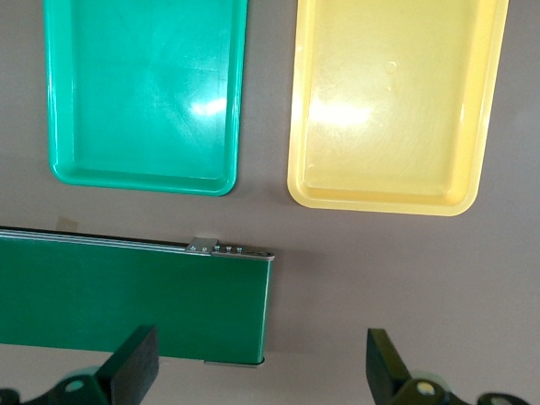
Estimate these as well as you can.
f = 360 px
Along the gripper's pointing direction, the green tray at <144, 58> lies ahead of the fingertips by 14 inches.
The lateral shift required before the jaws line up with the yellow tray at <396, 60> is 6 inches right.
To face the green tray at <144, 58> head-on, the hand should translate 7 inches left and 9 inches up.
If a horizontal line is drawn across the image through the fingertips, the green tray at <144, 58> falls above it.
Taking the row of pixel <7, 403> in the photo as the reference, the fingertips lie above it.
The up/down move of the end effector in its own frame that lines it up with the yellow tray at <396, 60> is 9 inches up.
